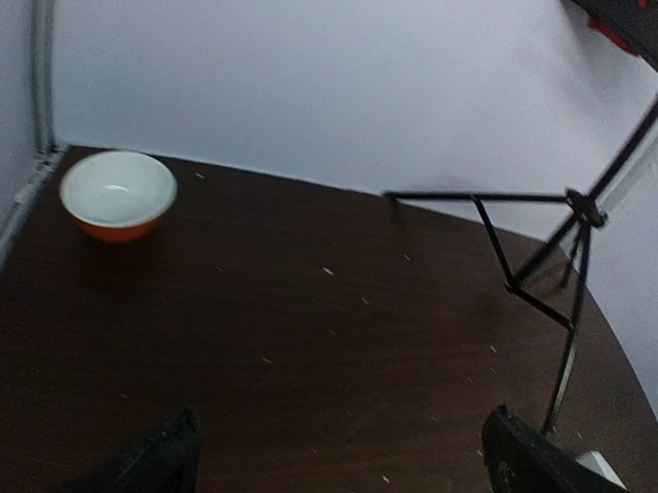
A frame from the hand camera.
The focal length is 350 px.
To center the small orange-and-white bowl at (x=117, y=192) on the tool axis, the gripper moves 0.243 m left and 0.017 m up.
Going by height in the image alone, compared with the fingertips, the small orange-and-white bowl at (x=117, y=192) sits higher.
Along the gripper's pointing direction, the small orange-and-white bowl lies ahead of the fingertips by 0.249 m.
